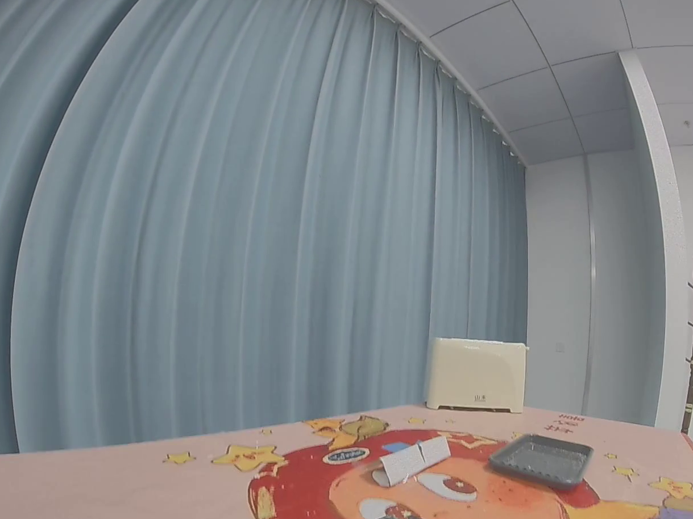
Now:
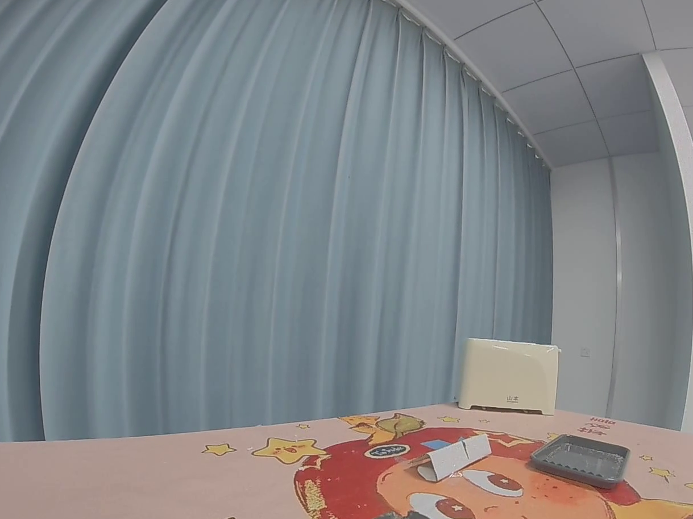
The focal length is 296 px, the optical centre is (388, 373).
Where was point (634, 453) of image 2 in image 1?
[598, 452]
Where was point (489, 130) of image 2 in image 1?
[463, 128]
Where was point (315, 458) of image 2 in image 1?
[273, 465]
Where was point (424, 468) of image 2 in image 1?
[378, 473]
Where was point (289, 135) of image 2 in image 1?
[257, 135]
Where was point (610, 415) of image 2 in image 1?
[583, 410]
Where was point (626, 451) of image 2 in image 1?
[589, 450]
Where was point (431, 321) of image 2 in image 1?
[404, 319]
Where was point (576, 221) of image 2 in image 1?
[550, 218]
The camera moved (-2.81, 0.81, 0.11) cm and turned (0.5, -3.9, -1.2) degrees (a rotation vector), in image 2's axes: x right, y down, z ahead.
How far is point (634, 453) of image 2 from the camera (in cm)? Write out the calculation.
In image 1: (598, 452)
Lens distortion: too large to triangulate
Depth by eye ~ 35.6 cm
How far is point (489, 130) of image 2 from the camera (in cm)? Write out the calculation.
In image 1: (463, 128)
Lens distortion: too large to triangulate
Depth by eye ~ 158.2 cm
